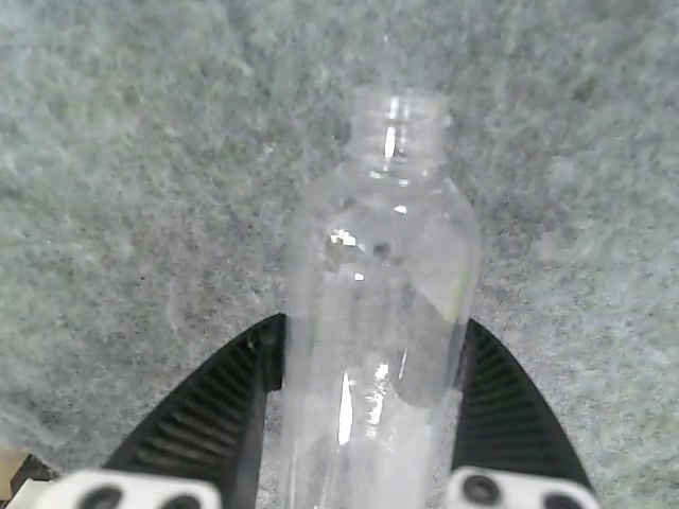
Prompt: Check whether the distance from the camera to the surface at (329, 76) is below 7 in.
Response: Yes

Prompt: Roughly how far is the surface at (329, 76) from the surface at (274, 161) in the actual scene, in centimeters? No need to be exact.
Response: 3 cm

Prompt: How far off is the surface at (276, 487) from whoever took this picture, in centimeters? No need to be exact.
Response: 16 cm

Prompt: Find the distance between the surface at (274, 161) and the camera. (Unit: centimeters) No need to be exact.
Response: 13 cm

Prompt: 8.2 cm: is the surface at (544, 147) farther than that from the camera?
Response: Yes

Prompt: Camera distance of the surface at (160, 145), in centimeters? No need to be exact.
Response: 13 cm

